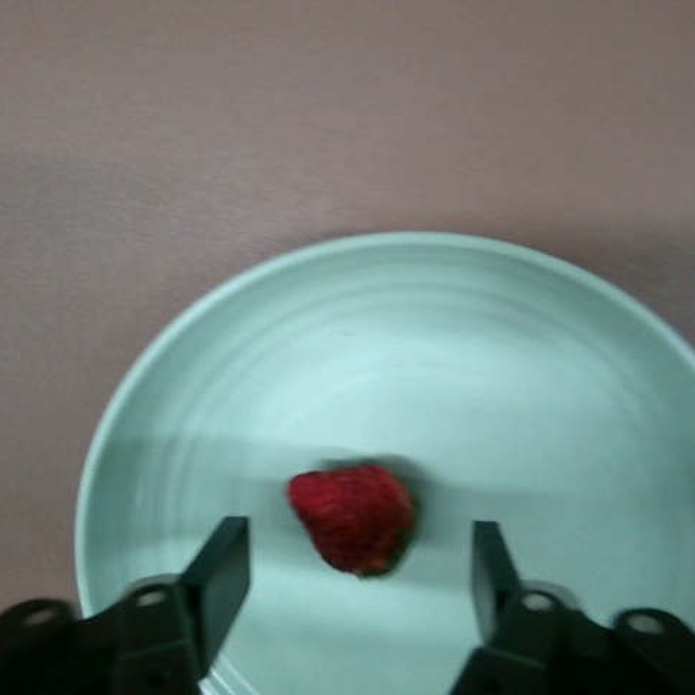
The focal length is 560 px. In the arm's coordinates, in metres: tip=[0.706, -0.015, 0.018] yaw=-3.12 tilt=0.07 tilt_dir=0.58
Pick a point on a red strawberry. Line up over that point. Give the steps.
Red strawberry: pixel (356, 513)
Where the gripper would land: (360, 564)
Gap right in the image ≈ -0.001 m
Gap up in the image ≈ 0.015 m
Image right, in the arm's axes = (cos(yaw), sin(yaw)) = (cos(-3.12), sin(-3.12)) = (-1.000, -0.022)
Image up, in the arm's axes = (-sin(yaw), cos(yaw)) = (0.022, -1.000)
Move = gap right * image right + gap up * image up = -0.001 * (-1.000, -0.022) + 0.015 * (0.022, -1.000) = (0.001, -0.015) m
Target = tip + move = (0.706, -0.015) + (0.001, -0.015) = (0.707, -0.030) m
Distance to move = sqrt(0.001^2 + (-0.015)^2) = 0.015 m
Already lined up (within 0.02 m)? 0.015 < 0.02, so yes
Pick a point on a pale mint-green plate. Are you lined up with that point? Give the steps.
Pale mint-green plate: pixel (550, 413)
Where the gripper would land: (360, 564)
Gap right in the image ≈ 0.058 m
Gap up in the image ≈ 0.042 m
Image right, in the arm's axes = (cos(yaw), sin(yaw)) = (cos(-3.12), sin(-3.12)) = (-1.000, -0.022)
Image up, in the arm's axes = (-sin(yaw), cos(yaw)) = (0.022, -1.000)
Move = gap right * image right + gap up * image up = 0.058 * (-1.000, -0.022) + 0.042 * (0.022, -1.000) = (-0.057, -0.043) m
Target = tip + move = (0.706, -0.015) + (-0.057, -0.043) = (0.649, -0.058) m
Distance to move = sqrt((-0.057)^2 + (-0.043)^2) = 0.071 m
Lined up (within 0.02 m)? 0.071 >= 0.02, so no
